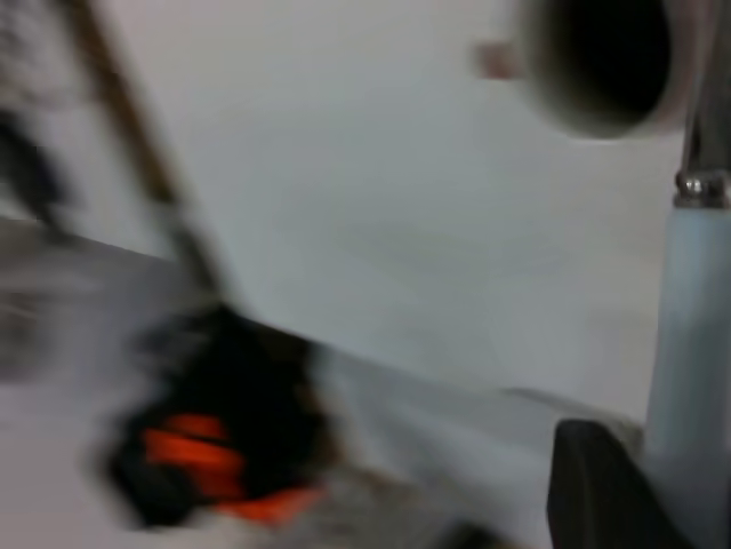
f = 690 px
distance camera to the point at 62,265 (cm): 220.1
measured depth of the point at 27,135 (cm): 147.2
lens-to-point at 171,41 distance (cm): 70.0
closer to viewer the point at 189,140 vs the point at 616,320: point at 616,320
